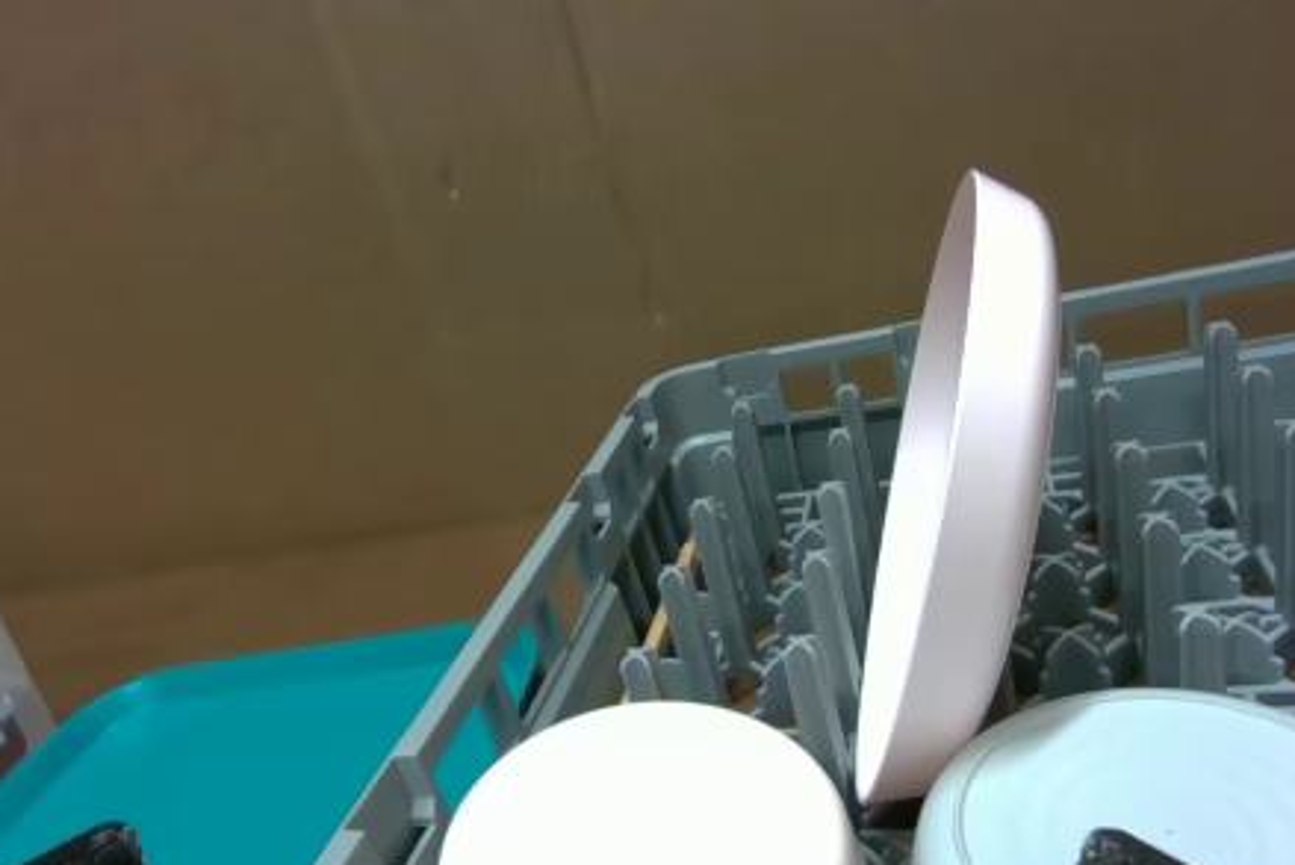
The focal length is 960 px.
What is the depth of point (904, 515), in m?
0.36
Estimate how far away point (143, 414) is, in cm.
73.8
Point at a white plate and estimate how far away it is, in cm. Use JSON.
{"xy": [977, 414], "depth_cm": 20.4}
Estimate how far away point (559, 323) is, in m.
0.61
